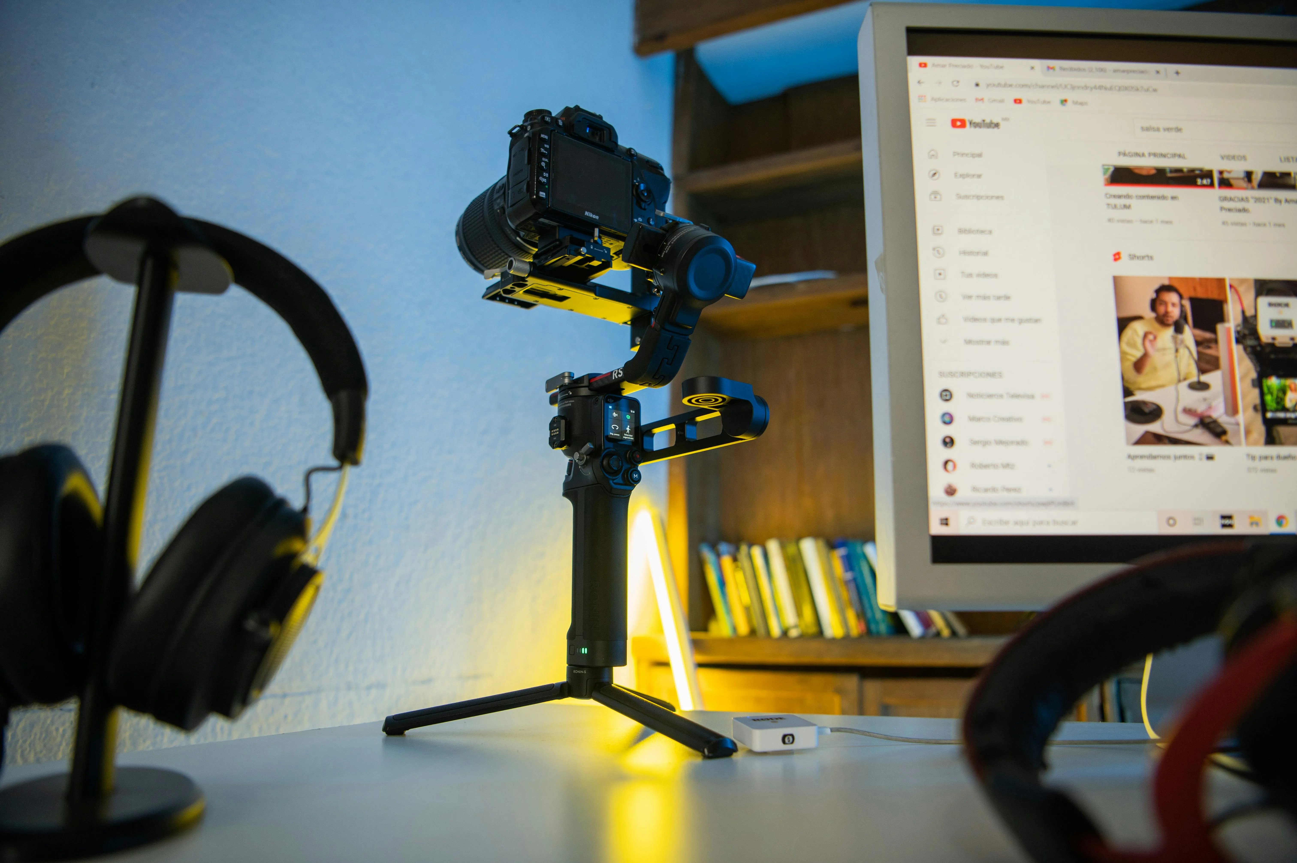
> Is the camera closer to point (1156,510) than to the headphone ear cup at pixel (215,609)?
No.
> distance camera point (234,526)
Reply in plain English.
It's 0.327m away.
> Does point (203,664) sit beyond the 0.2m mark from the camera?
Yes.
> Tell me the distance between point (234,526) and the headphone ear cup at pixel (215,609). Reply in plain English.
roughly 0.033m
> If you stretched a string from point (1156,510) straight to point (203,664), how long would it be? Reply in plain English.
Estimated: 0.470m.
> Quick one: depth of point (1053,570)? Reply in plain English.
Estimated at 0.447m.
